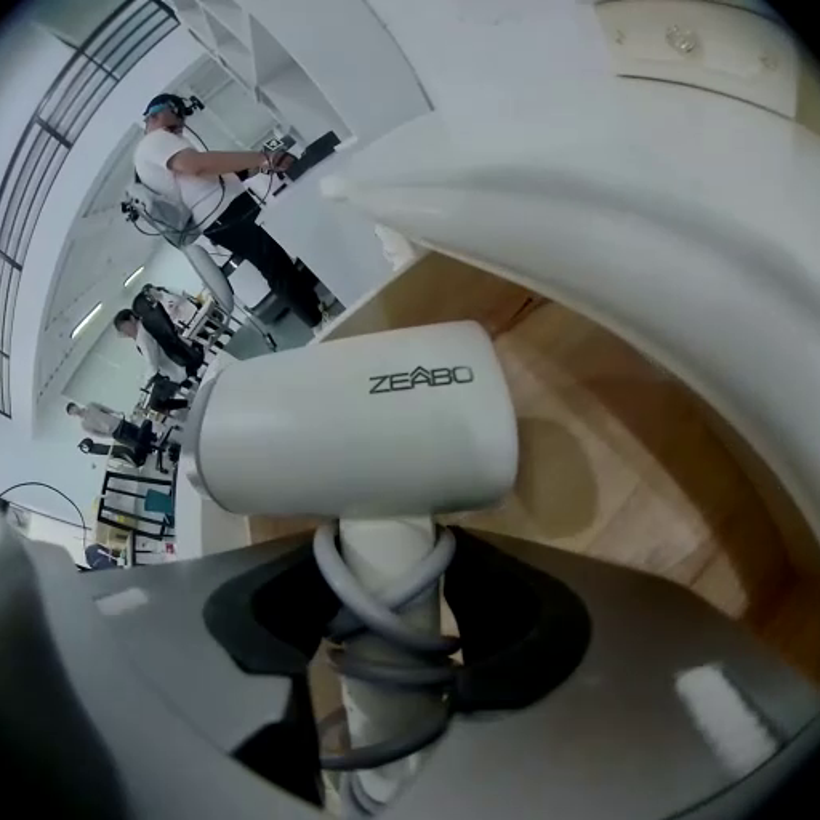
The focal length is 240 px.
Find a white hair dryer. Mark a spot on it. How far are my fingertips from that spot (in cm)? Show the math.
Where the fingertips would meet: pixel (379, 521), depth ≈ 10.7 cm
White hair dryer: pixel (354, 418), depth ≈ 7.2 cm
Forward = object depth − fingertip depth = 7.2 − 10.7 = -3.5 cm
Right of the fingertips ≈ -0.5 cm
Down from the fingertips ≈ -5.0 cm
Total distance = √(forward² + right² + down²) = √((-3.5)² + (-0.5)² + (-5.0)²) = 6.1 cm
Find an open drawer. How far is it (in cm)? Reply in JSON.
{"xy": [604, 465], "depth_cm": 10.7}
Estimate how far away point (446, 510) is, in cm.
7.8
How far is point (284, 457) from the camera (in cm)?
7.4
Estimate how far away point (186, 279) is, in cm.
293.1
